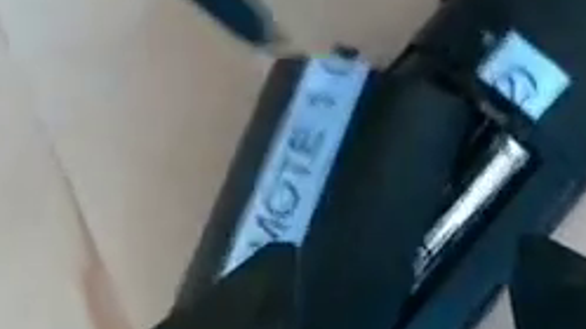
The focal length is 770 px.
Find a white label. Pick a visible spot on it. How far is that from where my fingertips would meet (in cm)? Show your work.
Where the fingertips would meet: at (420, 275), depth ~ 10.9 cm
White label: at (330, 85), depth ~ 12.5 cm
Forward = object depth - fingertip depth = 12.5 - 10.9 = 1.6 cm
Right of the fingertips ~ -1.3 cm
Down from the fingertips ~ -2.8 cm
Total distance = sqrt(forward**2 + right**2 + down**2) = sqrt(1.6**2 + (-1.3)**2 + (-2.8)**2) = 3.5 cm
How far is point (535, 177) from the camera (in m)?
0.12
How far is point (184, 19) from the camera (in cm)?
15.5
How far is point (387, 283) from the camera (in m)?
0.12
